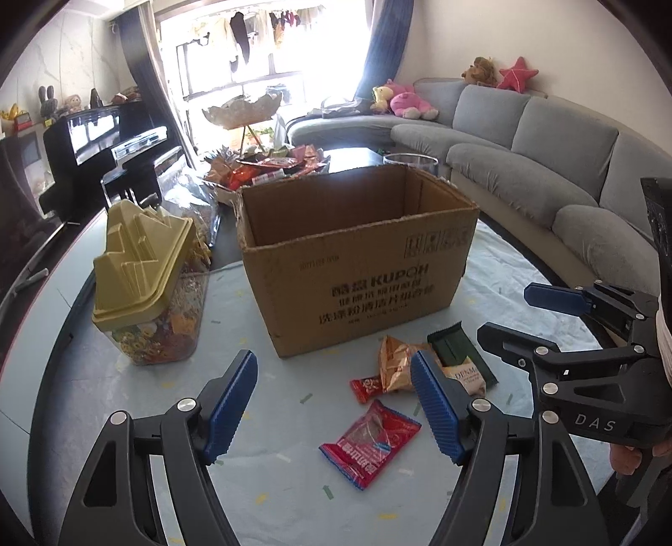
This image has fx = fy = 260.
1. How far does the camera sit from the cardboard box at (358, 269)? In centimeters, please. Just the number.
22.6
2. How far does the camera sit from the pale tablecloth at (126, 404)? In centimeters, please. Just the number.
21.7
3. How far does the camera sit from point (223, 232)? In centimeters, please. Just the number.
53.2
